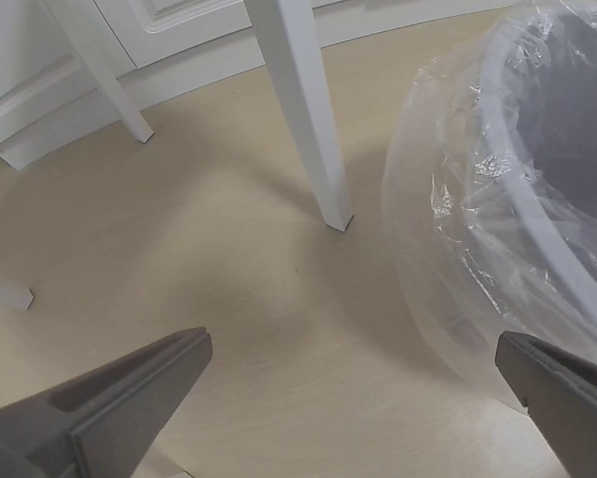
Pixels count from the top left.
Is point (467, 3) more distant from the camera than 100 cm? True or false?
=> False.
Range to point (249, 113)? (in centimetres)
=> 46.4 cm.
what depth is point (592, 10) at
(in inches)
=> 4.5 in.
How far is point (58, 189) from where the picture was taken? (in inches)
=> 19.9 in.
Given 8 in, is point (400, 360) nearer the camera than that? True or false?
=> False.
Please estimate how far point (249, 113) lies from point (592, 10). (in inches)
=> 17.5 in.
